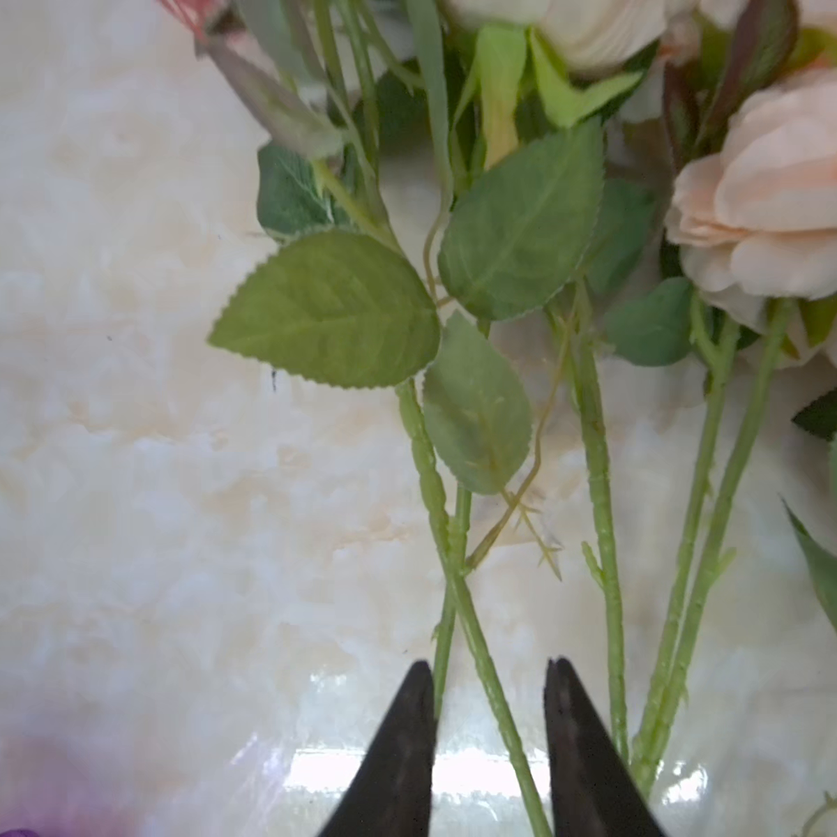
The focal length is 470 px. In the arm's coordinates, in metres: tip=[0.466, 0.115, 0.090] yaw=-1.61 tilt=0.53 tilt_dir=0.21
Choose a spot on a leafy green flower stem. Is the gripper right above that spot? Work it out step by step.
Leafy green flower stem: pixel (716, 559)
Where the gripper would land: (511, 579)
Error right in the picture ≈ 0.070 m
Error up in the picture ≈ 0.009 m
Picture right, in the arm's axes = (cos(yaw), sin(yaw)) = (cos(-1.61), sin(-1.61)) = (-0.039, -0.999)
Picture up, in the arm's axes = (-sin(yaw), cos(yaw)) = (0.999, -0.039)
Move = error right × picture right + error up × picture up = 0.070 × (-0.039, -0.999) + 0.009 × (0.999, -0.039) = (0.006, -0.070) m
New position = tip + move = (0.466, 0.115) + (0.006, -0.070) = (0.472, 0.045) m
Distance to move = √(0.006² + (-0.070)²) = 0.070 m
Lined up (within 0.02 m)? 0.070 ≥ 0.02, so no
